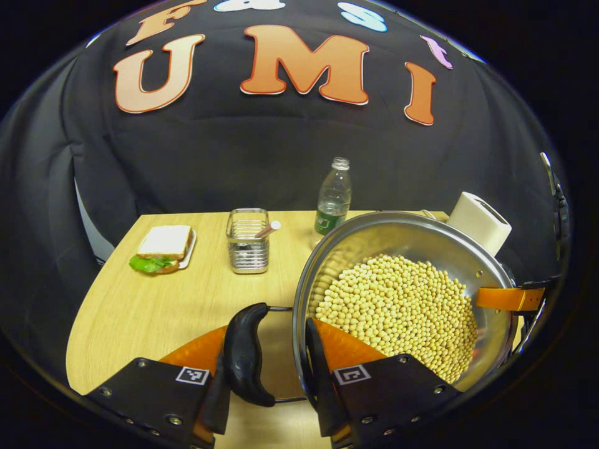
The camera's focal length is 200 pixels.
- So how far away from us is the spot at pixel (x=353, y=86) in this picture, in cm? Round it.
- The distance from the camera to the spot at pixel (x=353, y=86) is 34 cm.
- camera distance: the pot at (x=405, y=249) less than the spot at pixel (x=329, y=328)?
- No.
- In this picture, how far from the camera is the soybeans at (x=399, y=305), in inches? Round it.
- Along the camera's viewing axis, the soybeans at (x=399, y=305) is 7 in out.
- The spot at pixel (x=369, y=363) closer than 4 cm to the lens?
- No.
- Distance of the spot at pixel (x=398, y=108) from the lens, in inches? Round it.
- The spot at pixel (x=398, y=108) sits 15 in from the camera.
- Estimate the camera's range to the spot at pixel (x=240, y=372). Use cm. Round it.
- Looking through the camera, the spot at pixel (x=240, y=372) is about 7 cm away.
